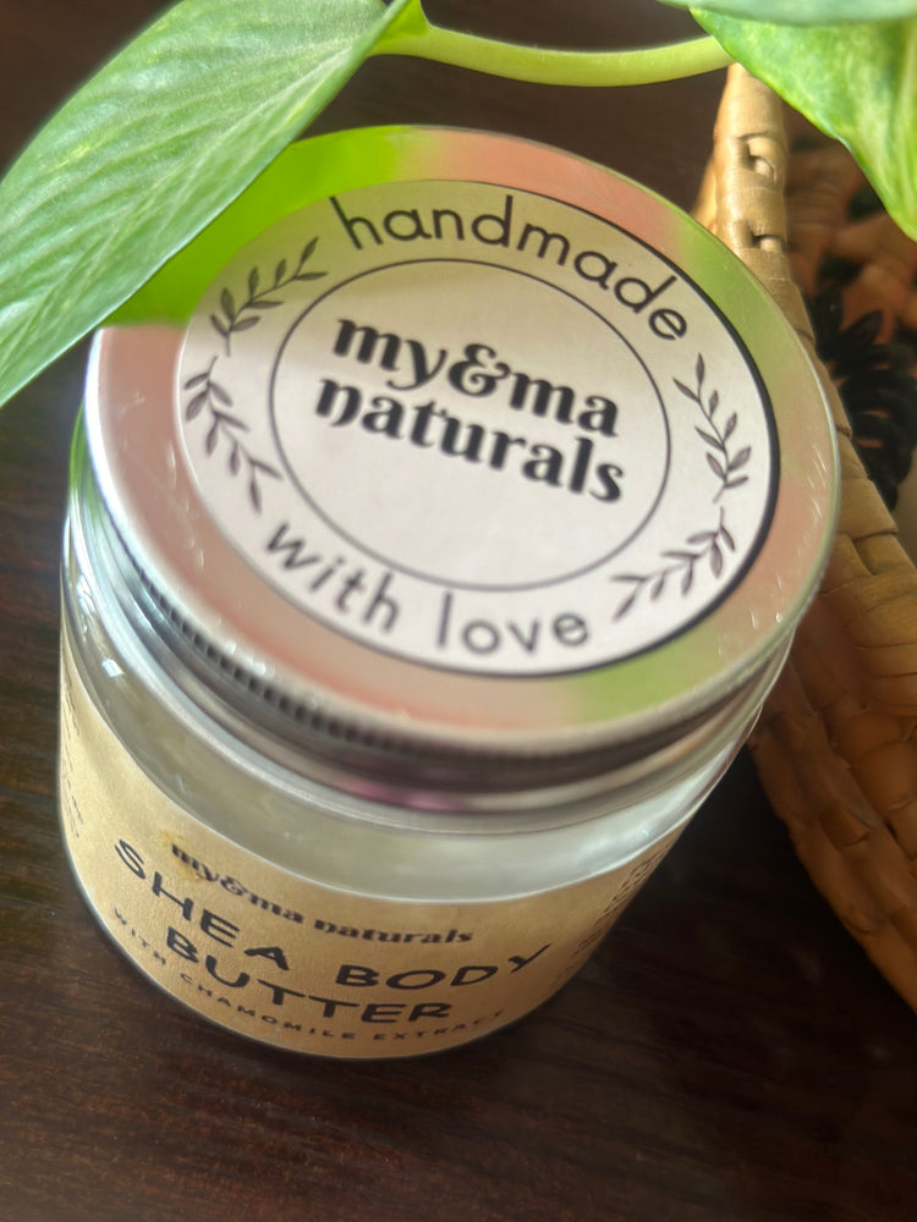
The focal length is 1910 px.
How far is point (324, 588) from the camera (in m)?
0.176
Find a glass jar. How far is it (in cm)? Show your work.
Location: (421, 583)
Opposite edges: (252, 1030), (582, 165)
Size in pixels = √((582 − 252)² + (1030 − 165)²) = 926 px
True size ≈ 9.1 cm
Depth = focal length × true size ÷ size in pixels = 1910 × 9.1 ÷ 926 = 18.8 cm
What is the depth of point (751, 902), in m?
0.264
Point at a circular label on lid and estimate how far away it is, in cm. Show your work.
Location: (479, 425)
Opposite edges: (186, 337), (768, 518)
Size in pixels = √((768 − 186)² + (518 − 337)²) = 609 px
True size ≈ 5.9 cm
Depth = focal length × true size ÷ size in pixels = 1910 × 5.9 ÷ 609 = 18.5 cm
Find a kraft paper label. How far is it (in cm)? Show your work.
Location: (305, 925)
Opposite edges: (65, 837), (544, 998)
Size in pixels = √((544 − 65)² + (998 − 837)²) = 505 px
True size ≈ 5.6 cm
Depth = focal length × true size ÷ size in pixels = 1910 × 5.6 ÷ 505 = 21.2 cm
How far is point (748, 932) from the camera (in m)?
0.261
